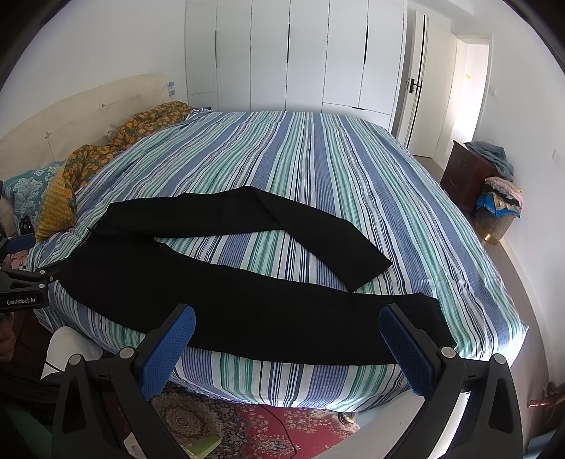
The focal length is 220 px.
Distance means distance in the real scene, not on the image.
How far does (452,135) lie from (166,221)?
3414mm

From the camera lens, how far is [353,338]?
0.289m

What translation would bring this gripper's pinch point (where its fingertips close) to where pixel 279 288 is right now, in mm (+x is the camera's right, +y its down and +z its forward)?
(-13, 42, 229)

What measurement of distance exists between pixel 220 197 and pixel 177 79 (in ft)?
6.775

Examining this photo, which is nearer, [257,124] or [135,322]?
[135,322]

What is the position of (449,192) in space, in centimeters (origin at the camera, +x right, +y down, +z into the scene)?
(147.0, -44.5, 152.3)

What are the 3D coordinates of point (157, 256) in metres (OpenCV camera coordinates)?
(-0.272, 0.030, 0.401)

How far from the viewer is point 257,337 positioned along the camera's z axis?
28.7 centimetres

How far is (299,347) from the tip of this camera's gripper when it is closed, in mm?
186

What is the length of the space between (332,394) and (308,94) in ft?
7.658

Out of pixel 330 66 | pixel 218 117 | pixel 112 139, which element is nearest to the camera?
pixel 112 139

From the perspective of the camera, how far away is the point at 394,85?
1599 millimetres

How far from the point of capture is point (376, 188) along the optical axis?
24.81 inches

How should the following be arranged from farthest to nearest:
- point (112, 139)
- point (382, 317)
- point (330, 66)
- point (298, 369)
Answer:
point (330, 66), point (112, 139), point (298, 369), point (382, 317)

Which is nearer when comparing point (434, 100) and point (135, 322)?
point (135, 322)

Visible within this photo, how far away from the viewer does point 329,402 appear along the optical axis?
0.937 ft

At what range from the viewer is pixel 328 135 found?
101.1 centimetres

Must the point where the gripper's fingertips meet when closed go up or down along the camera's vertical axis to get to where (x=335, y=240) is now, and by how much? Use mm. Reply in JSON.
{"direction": "up", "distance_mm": 40}

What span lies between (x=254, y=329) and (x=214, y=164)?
2.126ft

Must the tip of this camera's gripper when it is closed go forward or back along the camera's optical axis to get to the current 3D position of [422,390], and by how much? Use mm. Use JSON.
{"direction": "back", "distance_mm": 72}

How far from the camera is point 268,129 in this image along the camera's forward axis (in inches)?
42.22

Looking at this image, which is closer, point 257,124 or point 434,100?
point 257,124

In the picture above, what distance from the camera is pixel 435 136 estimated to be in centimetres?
214.9

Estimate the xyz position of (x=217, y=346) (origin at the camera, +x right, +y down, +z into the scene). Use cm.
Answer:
(-9.8, 14.7, 27.1)

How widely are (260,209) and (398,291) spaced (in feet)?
1.179

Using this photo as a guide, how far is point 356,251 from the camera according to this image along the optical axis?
0.429m

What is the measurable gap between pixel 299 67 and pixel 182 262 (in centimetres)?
217.0
